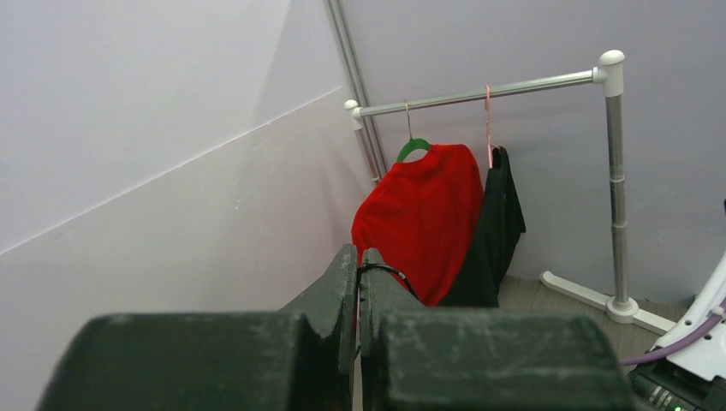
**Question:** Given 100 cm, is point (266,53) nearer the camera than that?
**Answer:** yes

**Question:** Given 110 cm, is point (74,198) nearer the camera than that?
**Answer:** yes

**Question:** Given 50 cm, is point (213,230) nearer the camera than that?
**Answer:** no

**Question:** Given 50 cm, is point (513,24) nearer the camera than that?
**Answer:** no

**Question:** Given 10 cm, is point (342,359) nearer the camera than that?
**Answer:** yes

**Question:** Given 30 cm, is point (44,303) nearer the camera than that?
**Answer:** no

